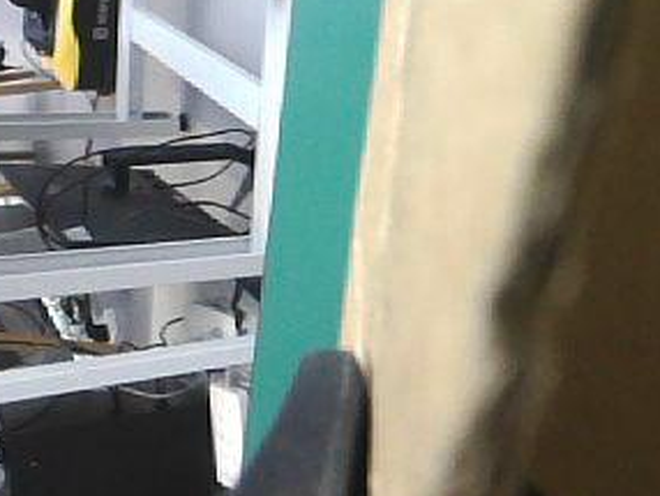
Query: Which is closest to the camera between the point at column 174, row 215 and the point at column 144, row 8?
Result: The point at column 174, row 215.
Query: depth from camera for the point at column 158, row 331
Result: 266 centimeters.
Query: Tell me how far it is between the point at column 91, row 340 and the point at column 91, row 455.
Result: 111 centimeters.
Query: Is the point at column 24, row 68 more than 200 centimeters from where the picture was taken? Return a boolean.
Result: True
